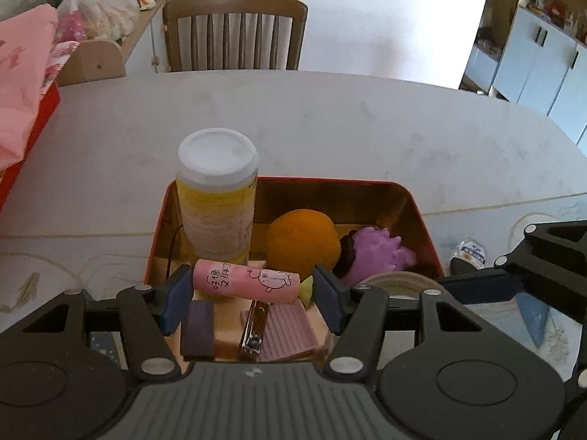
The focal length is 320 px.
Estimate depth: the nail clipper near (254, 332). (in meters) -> roughly 0.19 meters
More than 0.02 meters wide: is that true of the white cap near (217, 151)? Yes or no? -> yes
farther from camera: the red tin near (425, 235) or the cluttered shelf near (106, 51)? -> the cluttered shelf
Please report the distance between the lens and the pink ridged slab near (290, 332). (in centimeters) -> roughly 20 centimeters
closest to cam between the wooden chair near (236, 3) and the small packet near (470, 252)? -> the small packet
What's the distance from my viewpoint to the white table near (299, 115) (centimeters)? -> roughly 40 centimeters
